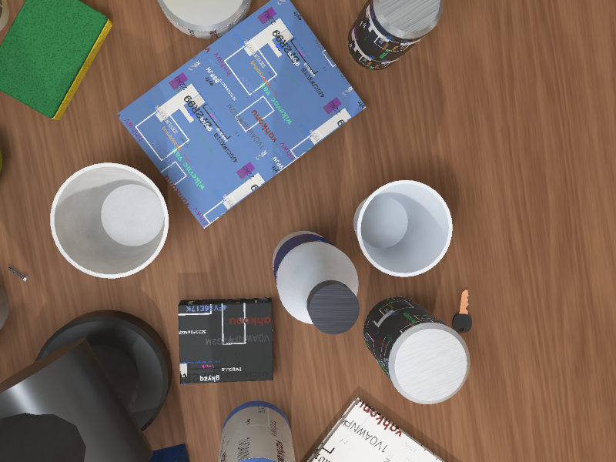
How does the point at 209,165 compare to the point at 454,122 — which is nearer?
the point at 209,165

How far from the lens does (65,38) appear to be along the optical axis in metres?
0.538

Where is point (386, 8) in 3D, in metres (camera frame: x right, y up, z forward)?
(0.057, 0.162, 0.452)

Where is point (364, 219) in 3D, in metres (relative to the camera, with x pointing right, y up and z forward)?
(0.054, 0.011, 0.593)

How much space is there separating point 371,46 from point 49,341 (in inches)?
14.84

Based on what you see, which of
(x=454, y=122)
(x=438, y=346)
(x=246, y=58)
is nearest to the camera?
(x=438, y=346)

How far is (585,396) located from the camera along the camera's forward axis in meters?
0.630

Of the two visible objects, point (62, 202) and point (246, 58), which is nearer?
point (62, 202)

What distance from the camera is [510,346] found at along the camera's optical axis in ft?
2.032

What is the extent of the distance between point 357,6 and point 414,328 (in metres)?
0.305

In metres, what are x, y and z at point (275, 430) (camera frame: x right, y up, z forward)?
(-0.028, -0.173, 0.540)

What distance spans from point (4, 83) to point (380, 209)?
0.354m

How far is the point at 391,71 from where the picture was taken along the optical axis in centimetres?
58.9

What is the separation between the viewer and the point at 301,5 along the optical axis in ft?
1.896

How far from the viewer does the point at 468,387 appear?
0.619 m

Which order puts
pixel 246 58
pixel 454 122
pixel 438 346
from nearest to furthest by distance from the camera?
1. pixel 438 346
2. pixel 246 58
3. pixel 454 122

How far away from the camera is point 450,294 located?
61.0 cm

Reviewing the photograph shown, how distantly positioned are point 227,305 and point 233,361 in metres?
0.053

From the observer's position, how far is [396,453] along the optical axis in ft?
1.982

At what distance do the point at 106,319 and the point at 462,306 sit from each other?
0.336m

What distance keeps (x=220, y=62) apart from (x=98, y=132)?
5.15 inches

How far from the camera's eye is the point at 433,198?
20.22 inches
